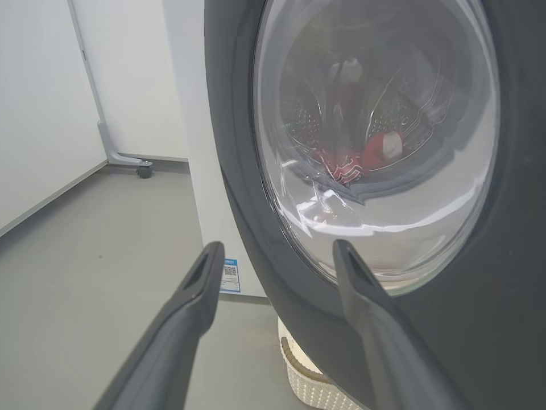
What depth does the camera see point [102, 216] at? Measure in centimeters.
It's roughly 89.3 cm from the lens.
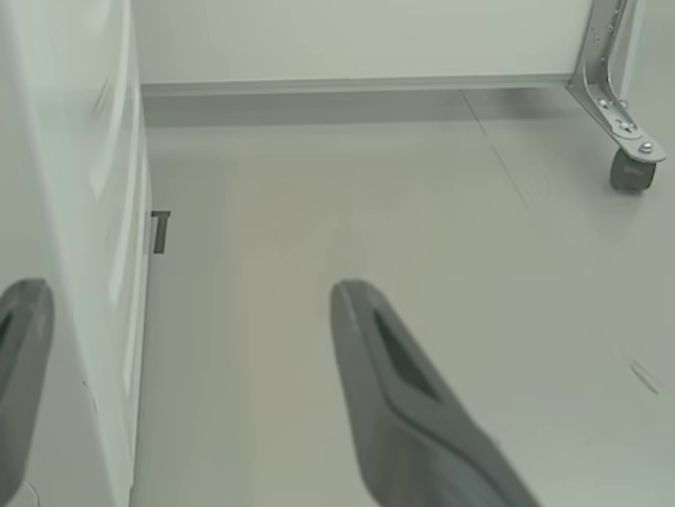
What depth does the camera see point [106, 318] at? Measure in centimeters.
It's roughly 42.7 cm from the lens.
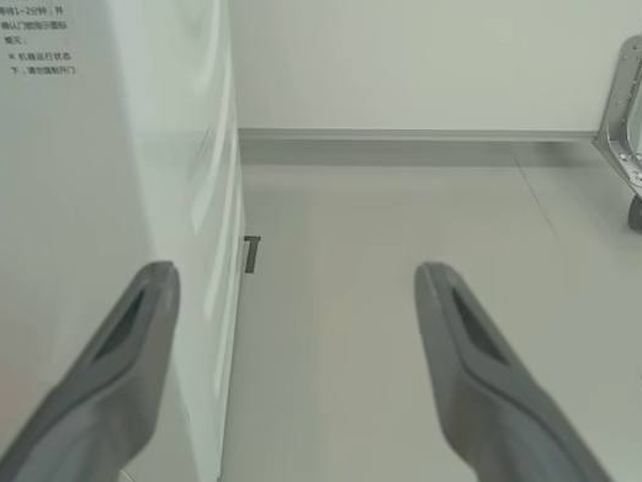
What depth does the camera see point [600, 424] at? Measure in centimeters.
It's roughly 61.5 cm from the lens.
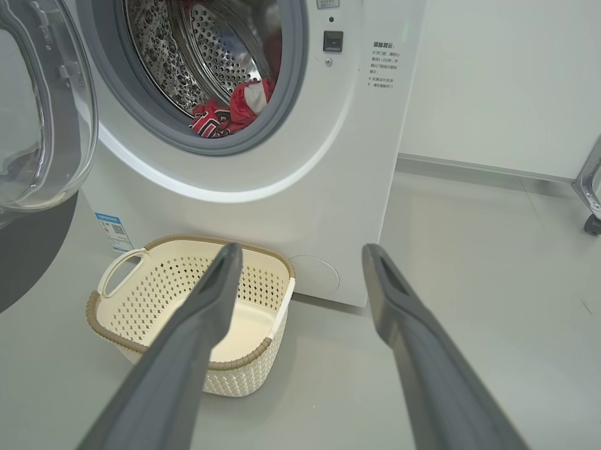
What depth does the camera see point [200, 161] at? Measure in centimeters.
It's roughly 47.5 cm from the lens.
